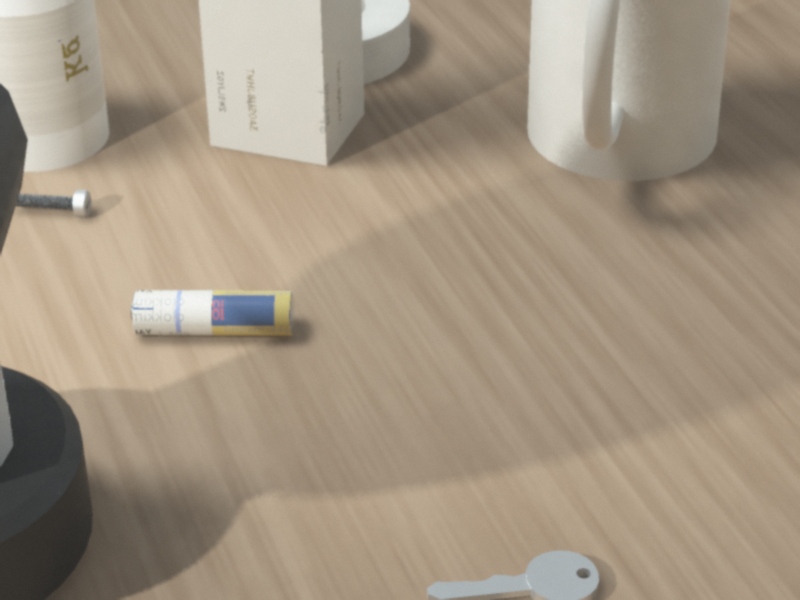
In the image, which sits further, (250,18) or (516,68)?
(516,68)

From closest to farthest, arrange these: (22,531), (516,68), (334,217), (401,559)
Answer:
(22,531), (401,559), (334,217), (516,68)

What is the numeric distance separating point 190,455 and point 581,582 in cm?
12.4

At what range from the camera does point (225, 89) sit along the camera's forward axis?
0.678 meters

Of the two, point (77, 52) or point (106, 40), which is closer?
point (77, 52)

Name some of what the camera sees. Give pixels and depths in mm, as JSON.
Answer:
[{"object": "key", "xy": [535, 583], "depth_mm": 501}, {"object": "battery", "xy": [213, 313], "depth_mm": 590}]

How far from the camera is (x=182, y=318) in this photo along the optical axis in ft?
1.936

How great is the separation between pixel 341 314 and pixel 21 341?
10.3 centimetres

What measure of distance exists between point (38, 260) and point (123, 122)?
9.4 cm

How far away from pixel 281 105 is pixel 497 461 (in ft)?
0.611

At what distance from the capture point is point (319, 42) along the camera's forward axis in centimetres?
65.3

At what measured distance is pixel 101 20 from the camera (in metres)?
0.779

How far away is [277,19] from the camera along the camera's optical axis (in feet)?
2.144

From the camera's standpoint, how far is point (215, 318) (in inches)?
23.22

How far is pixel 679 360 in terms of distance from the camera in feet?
1.922

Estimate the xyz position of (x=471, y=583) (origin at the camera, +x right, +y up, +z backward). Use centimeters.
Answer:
(1.9, -7.6, -50.2)

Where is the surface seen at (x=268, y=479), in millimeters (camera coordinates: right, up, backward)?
(-38, -52, -542)

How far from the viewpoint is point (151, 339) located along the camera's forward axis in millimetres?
598
